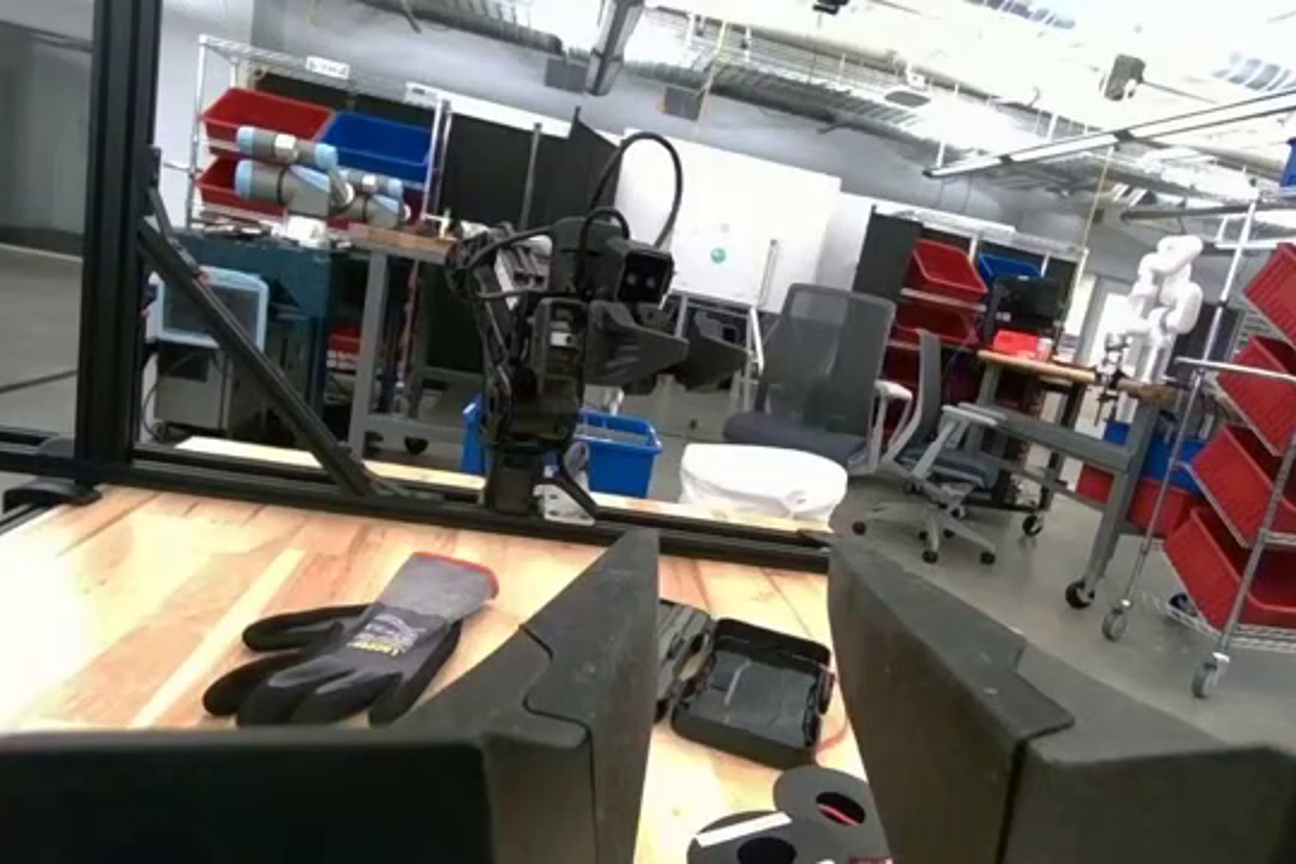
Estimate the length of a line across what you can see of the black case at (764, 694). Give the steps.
Physical size ≈ 8.7 cm
Edge pixels: (700, 674), (821, 713)
Size in the image = sqrt((821 - 700)^2 + (713 - 674)^2) = 127 px
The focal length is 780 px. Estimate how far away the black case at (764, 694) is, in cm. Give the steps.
Depth = focal length * physical size / size in the image = 780 * 8.7 / 127 = 53.4 cm
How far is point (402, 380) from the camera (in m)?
3.064
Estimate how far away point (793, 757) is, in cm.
46.3
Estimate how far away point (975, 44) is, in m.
4.554
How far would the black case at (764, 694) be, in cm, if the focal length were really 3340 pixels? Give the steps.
Depth = focal length * physical size / size in the image = 3340 * 8.7 / 127 = 228.8 cm
